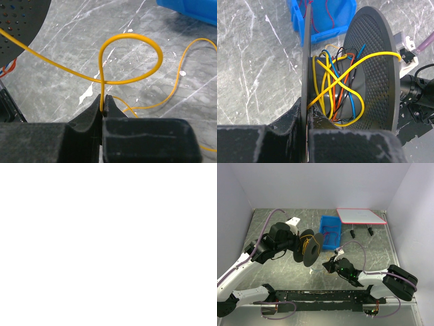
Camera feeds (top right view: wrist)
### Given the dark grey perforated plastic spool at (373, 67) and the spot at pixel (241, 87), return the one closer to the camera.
From the camera's viewpoint, the closer of the dark grey perforated plastic spool at (373, 67) and the spot at pixel (241, 87) is the dark grey perforated plastic spool at (373, 67).

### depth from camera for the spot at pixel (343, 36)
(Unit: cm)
The depth of the spot at pixel (343, 36) is 47.1 cm.

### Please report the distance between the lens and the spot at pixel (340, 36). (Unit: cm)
Along the camera's viewing axis, the spot at pixel (340, 36) is 46.9 cm out.

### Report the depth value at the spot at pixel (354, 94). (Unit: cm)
Seen from the camera, the spot at pixel (354, 94) lies at a depth of 15.1 cm.

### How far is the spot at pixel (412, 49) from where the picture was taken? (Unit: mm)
The spot at pixel (412, 49) sits 255 mm from the camera.

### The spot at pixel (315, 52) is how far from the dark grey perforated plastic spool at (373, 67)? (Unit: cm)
Straight-line distance, the dark grey perforated plastic spool at (373, 67) to the spot at pixel (315, 52): 32.4 cm.

